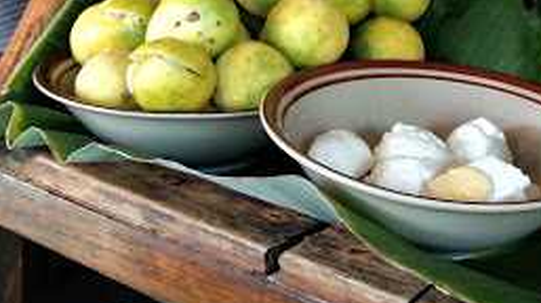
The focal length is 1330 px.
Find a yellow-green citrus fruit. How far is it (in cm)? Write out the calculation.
Position in the image: (196, 17)
Endpoints: (152, 13), (241, 24)
Size in the image = √((241 − 152)² + (24 − 13)²) = 90 px
Physical size ≈ 5.5 cm
Distance = focal length × physical size ÷ size in the image = 1330 × 5.5 ÷ 90 = 81.3 cm
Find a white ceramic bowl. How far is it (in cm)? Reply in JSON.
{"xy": [438, 114], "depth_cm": 82.0}
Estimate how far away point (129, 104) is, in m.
0.80
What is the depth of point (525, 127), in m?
0.80
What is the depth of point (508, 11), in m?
0.90
